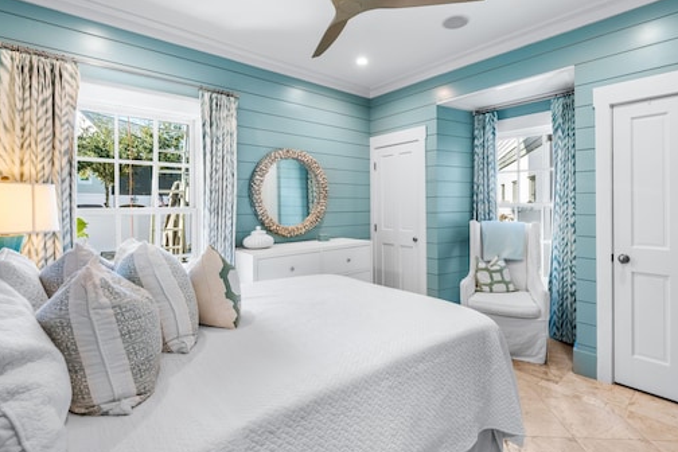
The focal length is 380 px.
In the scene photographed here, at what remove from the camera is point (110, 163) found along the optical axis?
307 centimetres

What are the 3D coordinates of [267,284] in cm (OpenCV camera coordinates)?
(-44, 36, 245)

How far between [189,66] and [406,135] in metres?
2.15

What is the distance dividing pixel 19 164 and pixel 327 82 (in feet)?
8.82

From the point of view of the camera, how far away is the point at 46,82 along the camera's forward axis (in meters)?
2.52

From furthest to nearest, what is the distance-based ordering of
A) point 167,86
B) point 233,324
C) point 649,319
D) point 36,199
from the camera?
point 167,86, point 649,319, point 36,199, point 233,324

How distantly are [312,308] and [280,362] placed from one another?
0.61 meters

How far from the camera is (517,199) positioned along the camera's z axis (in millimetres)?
3931

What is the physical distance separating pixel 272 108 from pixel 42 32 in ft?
5.67

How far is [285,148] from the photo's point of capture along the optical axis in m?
3.80

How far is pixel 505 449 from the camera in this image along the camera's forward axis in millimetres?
1964

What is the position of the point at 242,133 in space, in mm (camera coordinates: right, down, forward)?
(-870, -851, 3522)

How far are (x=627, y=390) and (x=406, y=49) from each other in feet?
10.1

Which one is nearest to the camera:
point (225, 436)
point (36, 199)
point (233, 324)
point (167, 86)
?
point (225, 436)

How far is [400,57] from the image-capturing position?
3450 mm

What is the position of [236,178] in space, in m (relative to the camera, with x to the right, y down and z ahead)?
(-0.91, -0.43, 3.46)

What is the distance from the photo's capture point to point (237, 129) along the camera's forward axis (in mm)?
3478

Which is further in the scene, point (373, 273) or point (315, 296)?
point (373, 273)

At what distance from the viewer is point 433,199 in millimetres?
3761

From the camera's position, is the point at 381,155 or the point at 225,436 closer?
the point at 225,436

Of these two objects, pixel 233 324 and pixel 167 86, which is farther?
pixel 167 86

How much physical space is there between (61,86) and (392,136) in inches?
114

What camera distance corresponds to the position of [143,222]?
3.23 meters
